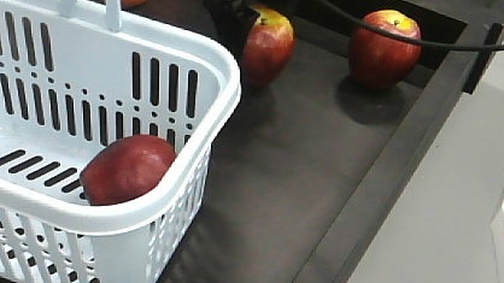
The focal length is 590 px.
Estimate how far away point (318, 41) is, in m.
0.750
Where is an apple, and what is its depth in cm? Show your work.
Location: (133, 163)
Endpoints: (85, 190), (171, 146)
Size in pixels = sqrt((171 - 85)**2 + (190 - 146)**2) = 97 px
Real size ~ 7.7 cm
Depth = focal length * real size / size in pixels = 590 * 7.7 / 97 = 46.8 cm
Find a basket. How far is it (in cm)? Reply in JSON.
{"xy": [10, 78], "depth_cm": 52.3}
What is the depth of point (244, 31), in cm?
58.7
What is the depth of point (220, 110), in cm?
41.0
